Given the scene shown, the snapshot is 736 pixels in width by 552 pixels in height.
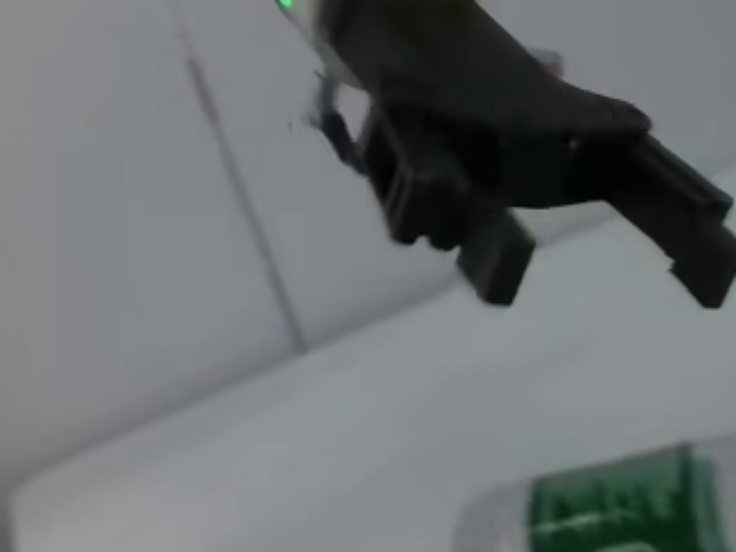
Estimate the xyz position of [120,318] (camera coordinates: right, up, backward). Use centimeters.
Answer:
(-16.8, -2.8, -98.9)

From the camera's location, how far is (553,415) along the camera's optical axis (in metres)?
0.69

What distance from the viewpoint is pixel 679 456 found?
43.5 cm

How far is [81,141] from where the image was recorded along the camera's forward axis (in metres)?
0.96

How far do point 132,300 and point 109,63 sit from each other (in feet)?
0.54

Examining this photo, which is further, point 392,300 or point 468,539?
point 392,300

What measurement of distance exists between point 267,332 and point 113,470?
16.1cm

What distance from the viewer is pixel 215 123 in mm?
972

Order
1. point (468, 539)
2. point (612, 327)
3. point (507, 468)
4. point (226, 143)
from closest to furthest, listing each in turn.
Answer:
point (468, 539) → point (507, 468) → point (612, 327) → point (226, 143)

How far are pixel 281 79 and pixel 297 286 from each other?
0.15m

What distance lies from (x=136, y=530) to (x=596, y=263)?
34.9 cm

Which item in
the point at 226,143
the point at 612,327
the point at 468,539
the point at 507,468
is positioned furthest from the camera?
the point at 226,143

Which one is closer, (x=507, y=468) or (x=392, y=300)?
(x=507, y=468)

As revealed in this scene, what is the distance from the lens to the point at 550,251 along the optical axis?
1006 millimetres

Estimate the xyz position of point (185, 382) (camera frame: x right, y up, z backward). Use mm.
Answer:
(-126, -74, -1006)

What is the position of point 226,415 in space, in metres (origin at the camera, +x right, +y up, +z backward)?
(-0.089, -0.088, -0.918)

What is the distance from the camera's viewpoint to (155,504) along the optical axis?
79.7cm

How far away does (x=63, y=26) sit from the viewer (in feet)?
3.08

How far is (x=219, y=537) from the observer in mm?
708

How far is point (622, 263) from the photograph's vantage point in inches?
35.76

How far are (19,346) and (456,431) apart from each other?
374mm

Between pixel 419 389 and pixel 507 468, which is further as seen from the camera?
pixel 419 389

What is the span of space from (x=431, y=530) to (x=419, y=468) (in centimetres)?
7.9
